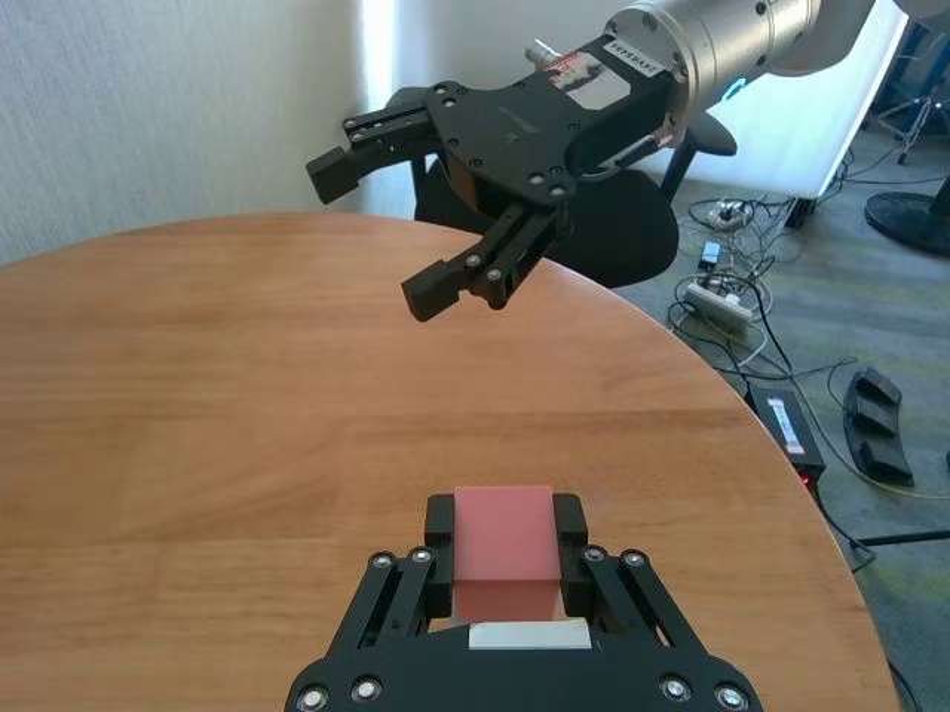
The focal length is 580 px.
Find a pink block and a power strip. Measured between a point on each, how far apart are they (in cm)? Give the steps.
Pink block: at (506, 534), depth ≈ 15.7 cm
Power strip: at (734, 318), depth ≈ 155.5 cm
Difference in the image plane ≈ 72.1 cm
Depth difference = 155.5 - 15.7 = 139.8 cm
Distance = √(difference in the image plane² + depth difference²) = √(72.1² + 139.8²) = 157.3 cm
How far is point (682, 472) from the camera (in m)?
0.306
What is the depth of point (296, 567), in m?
0.258
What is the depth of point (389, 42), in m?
1.220
